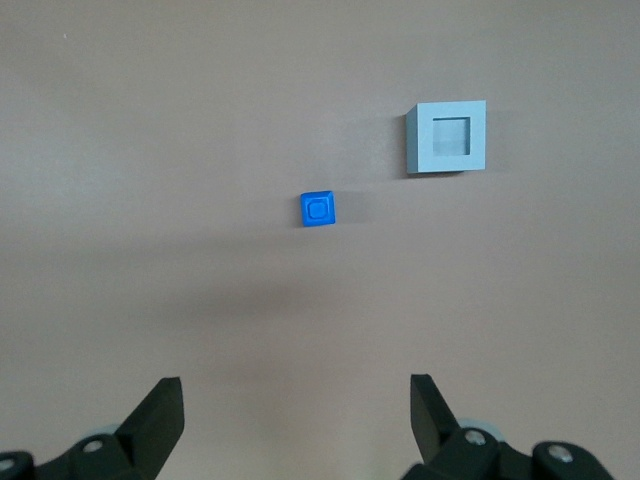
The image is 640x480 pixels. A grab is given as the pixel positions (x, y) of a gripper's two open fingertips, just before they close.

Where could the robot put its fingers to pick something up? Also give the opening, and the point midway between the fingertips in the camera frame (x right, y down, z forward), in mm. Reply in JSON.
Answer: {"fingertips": [[295, 209], [340, 206]], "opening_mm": 66, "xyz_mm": [-9, -47, 561]}

